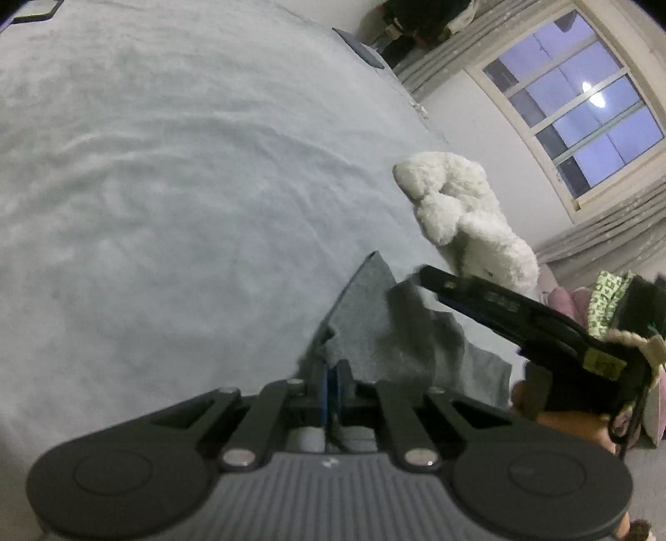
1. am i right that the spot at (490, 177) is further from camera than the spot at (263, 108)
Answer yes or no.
yes
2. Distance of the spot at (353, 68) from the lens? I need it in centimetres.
69.3
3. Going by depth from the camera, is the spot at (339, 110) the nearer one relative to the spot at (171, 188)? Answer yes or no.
no
